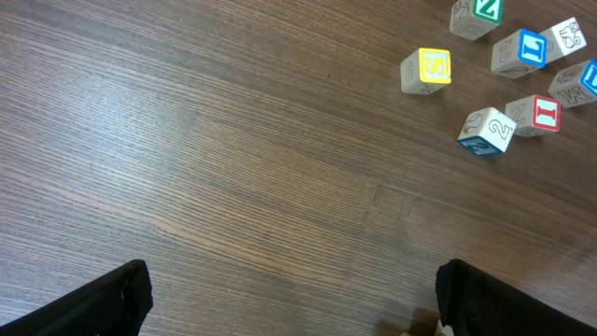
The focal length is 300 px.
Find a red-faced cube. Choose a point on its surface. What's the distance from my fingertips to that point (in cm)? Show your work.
Where the fingertips would meet: pixel (296, 276), depth ≈ 9.5 cm
Red-faced cube: pixel (535, 111), depth ≈ 27.1 cm
Forward = object depth - fingertip depth = 27.1 - 9.5 = 17.6 cm
Right of the fingertips ≈ 21.4 cm
Down from the fingertips ≈ -8.6 cm
Total distance = sqrt(forward^2 + right^2 + down^2) = sqrt(17.6^2 + 21.4^2 + (-8.6)^2) = 29.0 cm
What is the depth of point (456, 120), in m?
0.289
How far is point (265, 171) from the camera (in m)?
0.250
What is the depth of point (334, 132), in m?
0.265
